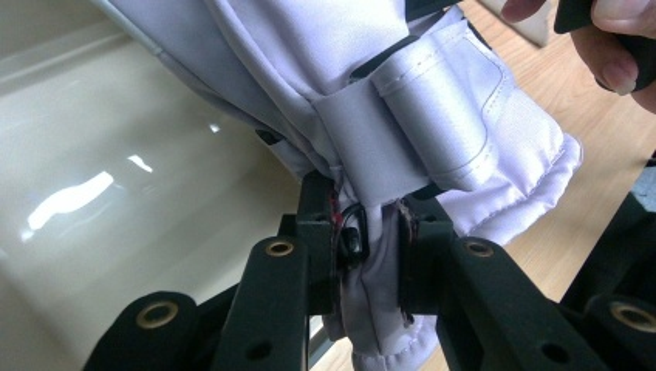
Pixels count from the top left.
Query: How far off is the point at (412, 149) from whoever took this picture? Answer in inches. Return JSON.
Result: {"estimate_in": 3.2}
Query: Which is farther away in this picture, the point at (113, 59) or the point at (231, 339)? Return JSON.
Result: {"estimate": "point at (113, 59)"}
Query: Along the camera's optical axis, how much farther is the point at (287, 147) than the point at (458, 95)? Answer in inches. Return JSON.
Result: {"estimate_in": 1.3}
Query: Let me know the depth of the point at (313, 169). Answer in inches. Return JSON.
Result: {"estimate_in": 4.2}
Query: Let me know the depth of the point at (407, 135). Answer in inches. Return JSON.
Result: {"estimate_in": 3.1}
